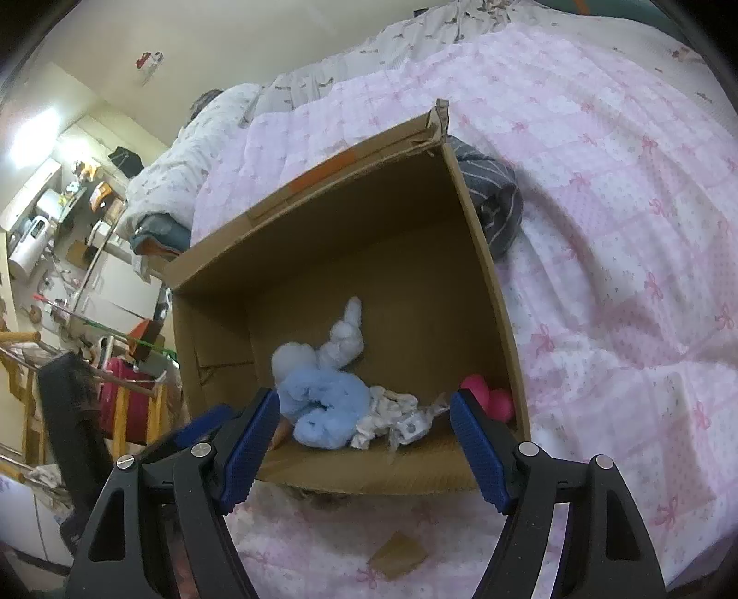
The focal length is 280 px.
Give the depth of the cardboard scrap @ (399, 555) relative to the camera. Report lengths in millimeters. 176
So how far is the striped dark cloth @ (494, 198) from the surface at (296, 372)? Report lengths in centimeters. 23.1
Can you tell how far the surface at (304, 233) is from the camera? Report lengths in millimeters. 204
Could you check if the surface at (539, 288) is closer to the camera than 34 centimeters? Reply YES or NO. YES
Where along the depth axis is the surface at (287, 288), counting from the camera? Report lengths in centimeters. 29.8
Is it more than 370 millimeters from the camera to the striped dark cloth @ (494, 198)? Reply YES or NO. NO
